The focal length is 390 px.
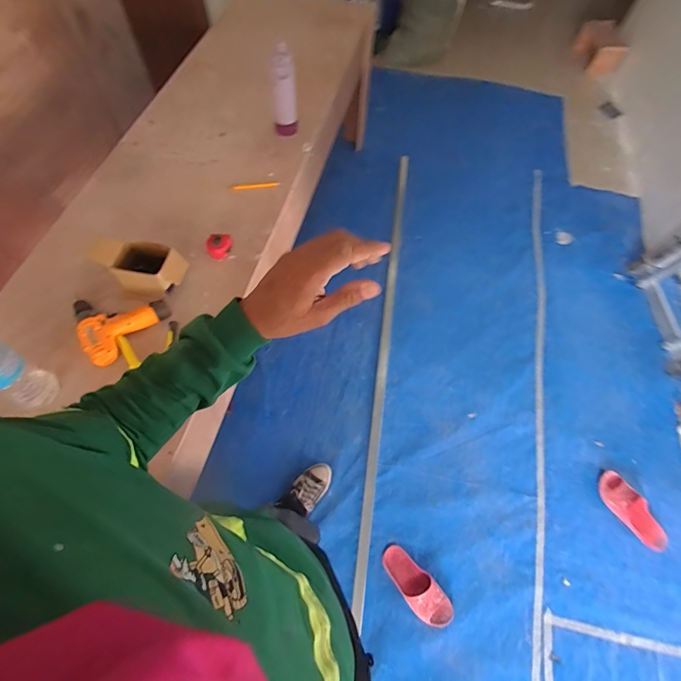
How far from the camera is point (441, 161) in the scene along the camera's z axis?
83.25 inches

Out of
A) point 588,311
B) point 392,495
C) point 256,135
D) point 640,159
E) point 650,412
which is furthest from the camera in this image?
point 640,159

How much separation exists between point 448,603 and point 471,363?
871mm

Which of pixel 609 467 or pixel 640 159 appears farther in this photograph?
pixel 640 159

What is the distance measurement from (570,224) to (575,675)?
1.843 meters

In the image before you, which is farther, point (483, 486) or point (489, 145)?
point (489, 145)

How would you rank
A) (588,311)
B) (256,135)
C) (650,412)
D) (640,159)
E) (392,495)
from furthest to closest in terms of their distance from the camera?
(640,159) → (588,311) → (650,412) → (392,495) → (256,135)

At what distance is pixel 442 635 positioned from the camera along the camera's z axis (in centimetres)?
125.9

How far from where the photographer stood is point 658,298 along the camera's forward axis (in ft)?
6.151

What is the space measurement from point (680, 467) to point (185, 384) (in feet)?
6.147

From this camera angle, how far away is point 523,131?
211.3 cm

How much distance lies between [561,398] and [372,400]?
77.1 cm

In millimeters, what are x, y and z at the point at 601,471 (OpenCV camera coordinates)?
(965, 483, 1491)

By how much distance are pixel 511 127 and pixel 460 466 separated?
1818 millimetres

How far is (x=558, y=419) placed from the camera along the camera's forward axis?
62.10 inches

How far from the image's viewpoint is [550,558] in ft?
4.528

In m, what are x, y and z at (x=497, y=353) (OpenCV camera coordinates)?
(0.681, 0.053, 1.716)

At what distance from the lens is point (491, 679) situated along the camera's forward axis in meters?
1.217

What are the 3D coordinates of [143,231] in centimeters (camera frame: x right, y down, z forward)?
(-57.8, -32.0, 113.0)

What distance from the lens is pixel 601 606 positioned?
131.8 centimetres

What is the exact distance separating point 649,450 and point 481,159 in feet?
5.229

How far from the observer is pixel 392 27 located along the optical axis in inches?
90.48
